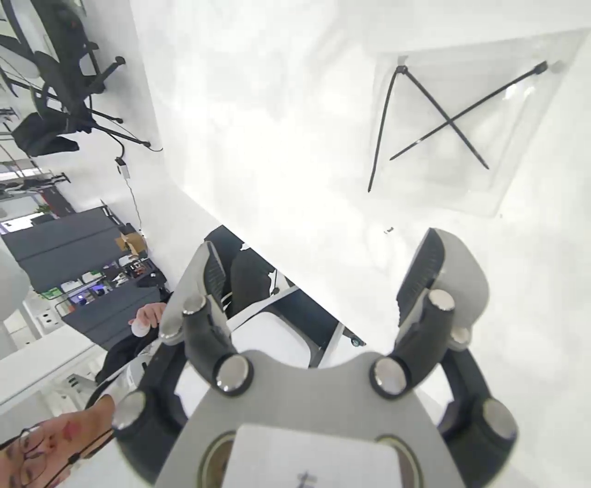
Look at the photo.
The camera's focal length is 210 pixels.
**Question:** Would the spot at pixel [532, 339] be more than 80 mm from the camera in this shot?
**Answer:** Yes

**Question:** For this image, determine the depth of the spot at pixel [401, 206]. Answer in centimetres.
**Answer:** 20.3 cm

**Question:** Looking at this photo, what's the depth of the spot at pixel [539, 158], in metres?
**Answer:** 0.137 m

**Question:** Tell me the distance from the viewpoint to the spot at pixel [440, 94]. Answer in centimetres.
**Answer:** 15.1 cm

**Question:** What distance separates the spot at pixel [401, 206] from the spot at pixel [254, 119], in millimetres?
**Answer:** 207 mm

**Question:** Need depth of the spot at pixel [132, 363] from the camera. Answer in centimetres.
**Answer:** 68.6 cm

